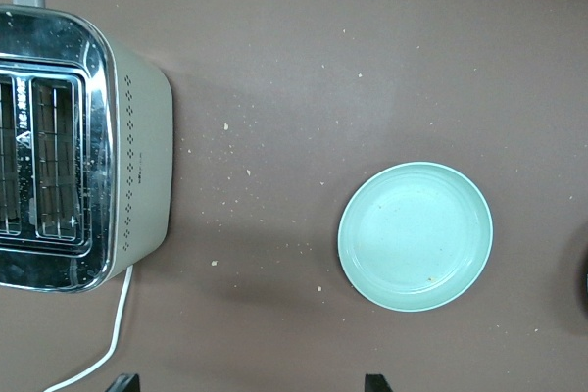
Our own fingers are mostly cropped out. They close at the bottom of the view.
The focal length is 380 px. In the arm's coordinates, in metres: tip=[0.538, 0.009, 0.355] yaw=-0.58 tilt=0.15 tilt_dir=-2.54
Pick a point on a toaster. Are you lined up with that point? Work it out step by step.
Toaster: pixel (49, 138)
Where the gripper would land: (285, 223)
Gap right in the image ≈ -0.211 m
Gap up in the image ≈ 0.113 m
Image right, in the arm's axes = (cos(yaw), sin(yaw)) = (cos(-0.58), sin(-0.58)) = (0.836, -0.548)
Image up, in the arm's axes = (-sin(yaw), cos(yaw)) = (0.548, 0.836)
Move = gap right × image right + gap up × image up = -0.211 × (0.836, -0.548) + 0.113 × (0.548, 0.836) = (-0.114, 0.210) m
Target = tip + move = (0.538, 0.009) + (-0.114, 0.210) = (0.424, 0.219) m
Distance to move = √((-0.114)² + 0.210²) = 0.239 m
Lined up (within 0.02 m)? 0.239 ≥ 0.02, so no
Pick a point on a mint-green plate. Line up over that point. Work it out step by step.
Mint-green plate: pixel (415, 236)
Where the gripper would land: (285, 223)
Gap right in the image ≈ 0.173 m
Gap up in the image ≈ -0.019 m
Image right, in the arm's axes = (cos(yaw), sin(yaw)) = (cos(-0.58), sin(-0.58)) = (0.836, -0.548)
Image up, in the arm's axes = (-sin(yaw), cos(yaw)) = (0.548, 0.836)
Move = gap right × image right + gap up × image up = 0.173 × (0.836, -0.548) + (-0.019) × (0.548, 0.836) = (0.134, -0.111) m
Target = tip + move = (0.538, 0.009) + (0.134, -0.111) = (0.672, -0.102) m
Distance to move = √(0.134² + (-0.111)²) = 0.174 m
Lined up already (within 0.02 m)? 0.174 ≥ 0.02, so no
